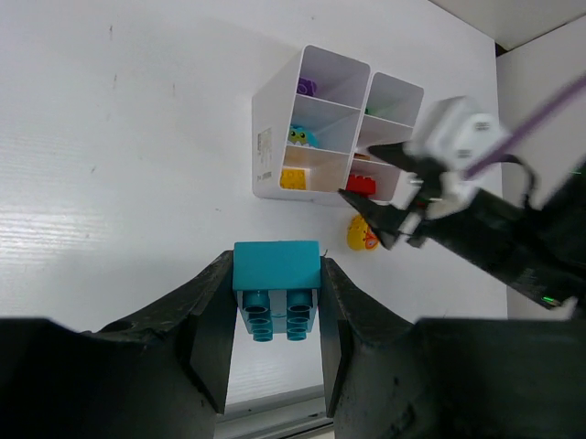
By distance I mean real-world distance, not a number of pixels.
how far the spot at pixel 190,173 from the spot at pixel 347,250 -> ~26.1 cm.
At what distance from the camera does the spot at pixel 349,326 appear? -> ~7.6 cm.
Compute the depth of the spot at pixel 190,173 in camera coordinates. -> ~43.4 cm.
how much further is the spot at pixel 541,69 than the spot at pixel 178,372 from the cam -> ~73.2 cm.
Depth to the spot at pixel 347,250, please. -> ~55.5 cm.
